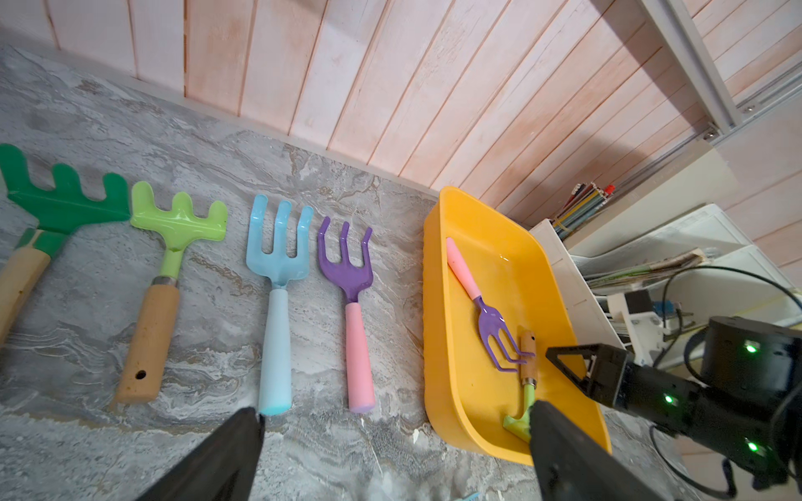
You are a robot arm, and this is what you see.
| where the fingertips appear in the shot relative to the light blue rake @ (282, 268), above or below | below |
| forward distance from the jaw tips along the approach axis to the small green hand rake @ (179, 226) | 0.183 meters |
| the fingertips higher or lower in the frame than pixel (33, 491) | higher |
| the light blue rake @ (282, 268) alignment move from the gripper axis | 0.118 meters left / 0.058 meters down |
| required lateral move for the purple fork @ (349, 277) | left |
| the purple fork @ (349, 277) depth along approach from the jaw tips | 0.229 meters |
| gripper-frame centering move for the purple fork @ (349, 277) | 0.054 meters left / 0.087 meters down |
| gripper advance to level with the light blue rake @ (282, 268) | 0.199 meters |
